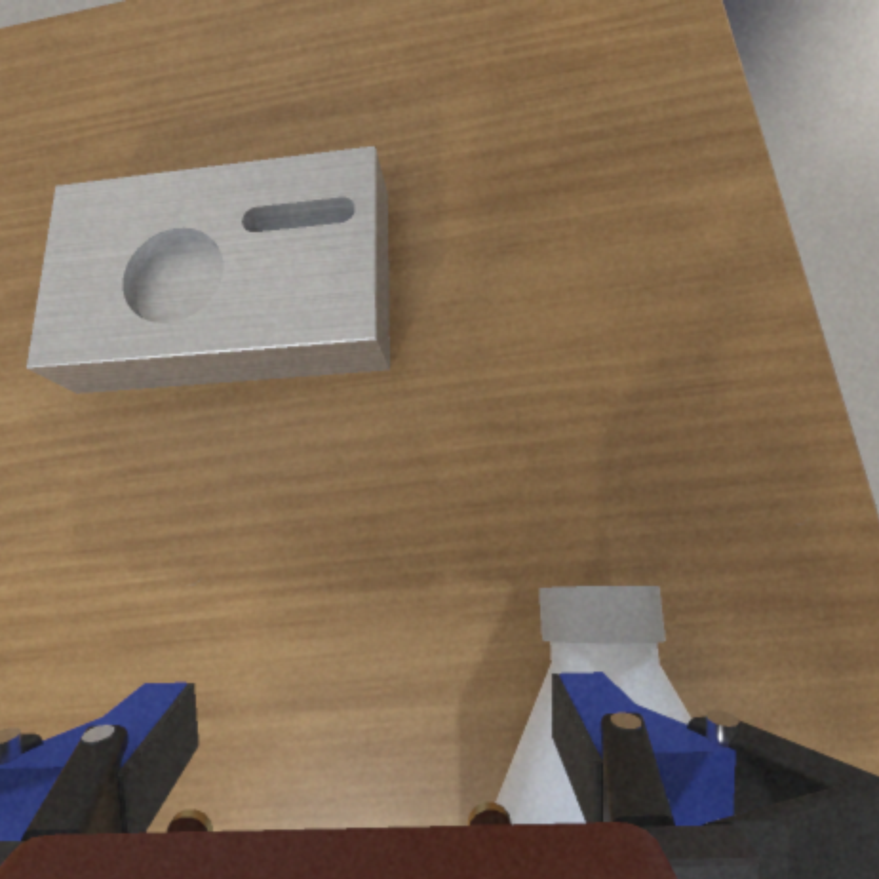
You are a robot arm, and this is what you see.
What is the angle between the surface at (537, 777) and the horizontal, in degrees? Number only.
58

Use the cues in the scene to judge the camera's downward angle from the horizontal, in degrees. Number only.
73

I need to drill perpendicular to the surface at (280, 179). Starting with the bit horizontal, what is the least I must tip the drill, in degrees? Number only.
90

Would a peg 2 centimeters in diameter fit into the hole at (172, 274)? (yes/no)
yes

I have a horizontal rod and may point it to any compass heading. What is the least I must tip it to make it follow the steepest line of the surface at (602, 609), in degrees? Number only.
7

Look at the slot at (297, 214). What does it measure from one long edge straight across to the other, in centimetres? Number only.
1

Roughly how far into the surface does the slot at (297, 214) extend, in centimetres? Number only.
1

